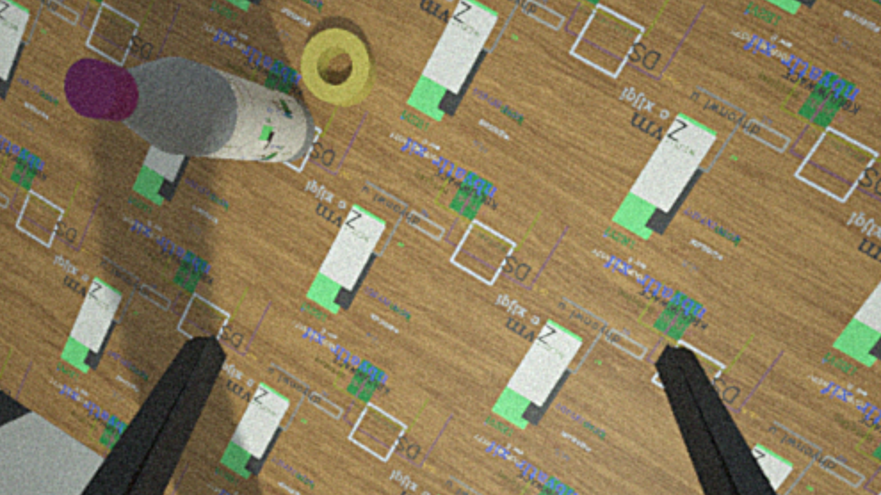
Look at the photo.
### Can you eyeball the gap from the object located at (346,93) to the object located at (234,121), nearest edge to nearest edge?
Approximately 1.7 cm.

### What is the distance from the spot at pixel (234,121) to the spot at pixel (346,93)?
Approximately 10.5 cm.

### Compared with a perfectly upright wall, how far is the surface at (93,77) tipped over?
Approximately 90 deg.

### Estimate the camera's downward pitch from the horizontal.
Approximately 76 deg.

